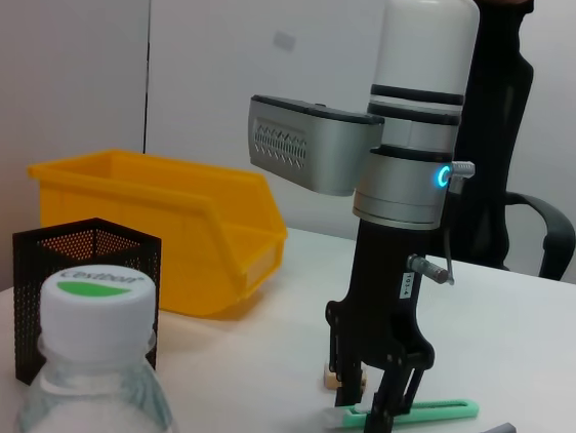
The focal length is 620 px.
Pixel (243, 384) sits 476 mm from the camera.
The depth at pixel (84, 1) is 741 mm.
Along the camera's viewing axis, pixel (40, 394) is 181 mm out.
Pixel (468, 392) appears at a camera distance of 501 mm.
In this image, the depth of pixel (504, 431) is roughly 429 mm.
Looking through the camera, pixel (79, 34) is about 740 mm away.
The depth at pixel (419, 266) is 372 mm.
The vector from pixel (40, 394) to pixel (79, 34) has a length of 641 mm.
